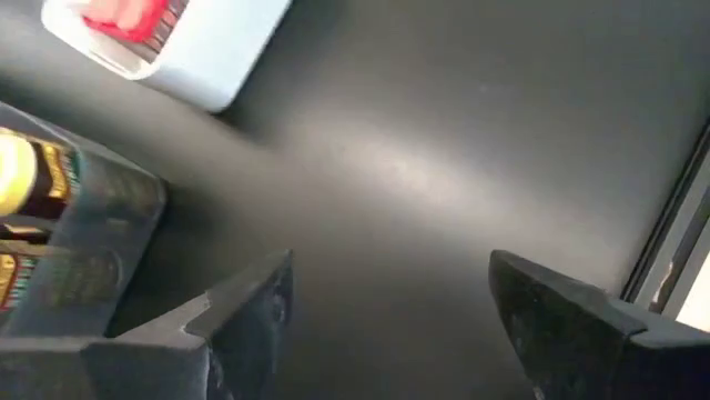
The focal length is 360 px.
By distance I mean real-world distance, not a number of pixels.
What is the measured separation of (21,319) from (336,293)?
21.2cm

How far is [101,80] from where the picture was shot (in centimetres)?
37.1

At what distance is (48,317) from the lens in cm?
25.6

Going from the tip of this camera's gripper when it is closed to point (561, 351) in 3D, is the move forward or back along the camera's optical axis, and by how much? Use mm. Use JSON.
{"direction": "back", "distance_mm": 35}

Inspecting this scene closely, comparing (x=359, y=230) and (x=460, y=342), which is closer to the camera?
(x=460, y=342)

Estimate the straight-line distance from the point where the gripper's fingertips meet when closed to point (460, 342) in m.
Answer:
0.151

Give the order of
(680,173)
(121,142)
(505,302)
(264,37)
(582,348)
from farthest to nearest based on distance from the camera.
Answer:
(121,142), (264,37), (680,173), (505,302), (582,348)

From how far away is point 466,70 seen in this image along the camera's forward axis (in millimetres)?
261

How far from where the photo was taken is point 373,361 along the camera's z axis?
0.801 ft

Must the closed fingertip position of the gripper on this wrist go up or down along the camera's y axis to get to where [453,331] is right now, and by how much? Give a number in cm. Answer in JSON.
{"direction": "down", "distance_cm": 6.5}

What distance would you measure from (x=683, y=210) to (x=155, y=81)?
344mm

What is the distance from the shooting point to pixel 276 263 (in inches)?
3.63

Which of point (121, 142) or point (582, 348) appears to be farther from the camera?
point (121, 142)

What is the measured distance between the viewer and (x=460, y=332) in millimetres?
232

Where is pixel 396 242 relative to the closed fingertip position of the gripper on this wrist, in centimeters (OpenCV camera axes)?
(1.6, 1.0, 14.5)

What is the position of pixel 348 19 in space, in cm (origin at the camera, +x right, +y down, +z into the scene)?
(-0.8, -15.3, 29.8)

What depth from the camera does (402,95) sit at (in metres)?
0.272

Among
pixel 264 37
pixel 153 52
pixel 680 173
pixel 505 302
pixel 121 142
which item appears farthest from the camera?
pixel 121 142

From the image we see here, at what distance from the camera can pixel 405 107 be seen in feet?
0.885

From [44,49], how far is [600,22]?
0.549 meters

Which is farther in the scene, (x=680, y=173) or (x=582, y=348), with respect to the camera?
(x=680, y=173)

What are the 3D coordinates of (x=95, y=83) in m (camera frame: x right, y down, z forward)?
(-0.275, -0.124, 0.372)

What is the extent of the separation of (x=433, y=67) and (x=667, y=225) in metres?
0.180

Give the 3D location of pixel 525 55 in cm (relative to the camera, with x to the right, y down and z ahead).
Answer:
(11.7, -10.4, 25.1)

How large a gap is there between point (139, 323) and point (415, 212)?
0.253 m

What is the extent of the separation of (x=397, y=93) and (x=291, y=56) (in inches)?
4.08

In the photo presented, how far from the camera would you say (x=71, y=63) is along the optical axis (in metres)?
0.388
